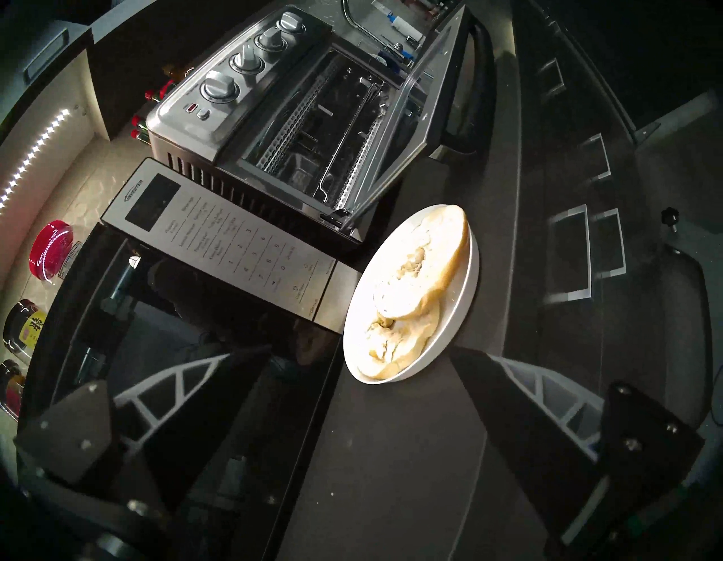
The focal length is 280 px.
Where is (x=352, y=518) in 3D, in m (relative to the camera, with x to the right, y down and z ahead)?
(-0.005, 0.189, 0.192)

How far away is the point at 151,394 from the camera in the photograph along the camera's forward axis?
64 mm

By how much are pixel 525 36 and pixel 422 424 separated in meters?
0.58

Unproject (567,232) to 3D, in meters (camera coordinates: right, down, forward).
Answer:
(0.208, -0.047, 0.252)

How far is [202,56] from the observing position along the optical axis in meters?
0.71

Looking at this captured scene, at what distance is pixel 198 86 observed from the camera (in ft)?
1.01

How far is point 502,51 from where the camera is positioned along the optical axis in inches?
13.27

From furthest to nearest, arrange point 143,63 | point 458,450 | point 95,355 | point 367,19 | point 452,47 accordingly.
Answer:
point 367,19 > point 143,63 > point 452,47 > point 95,355 > point 458,450

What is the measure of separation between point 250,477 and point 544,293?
322mm

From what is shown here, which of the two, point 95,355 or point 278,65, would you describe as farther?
point 278,65

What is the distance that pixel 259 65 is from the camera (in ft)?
1.14

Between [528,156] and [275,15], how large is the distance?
484 millimetres

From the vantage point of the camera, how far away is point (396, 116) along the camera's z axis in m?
0.45

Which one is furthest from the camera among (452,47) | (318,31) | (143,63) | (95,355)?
(143,63)

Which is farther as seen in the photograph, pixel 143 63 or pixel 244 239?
pixel 143 63

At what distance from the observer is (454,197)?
0.28 m

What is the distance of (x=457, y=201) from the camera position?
27.8 cm

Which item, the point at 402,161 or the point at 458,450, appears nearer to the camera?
the point at 458,450

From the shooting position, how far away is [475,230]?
9.17 inches

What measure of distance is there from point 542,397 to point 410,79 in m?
0.58

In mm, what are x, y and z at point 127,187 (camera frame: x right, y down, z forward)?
(-241, -94, 248)

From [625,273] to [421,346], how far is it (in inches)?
12.58

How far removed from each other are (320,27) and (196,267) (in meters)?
0.48
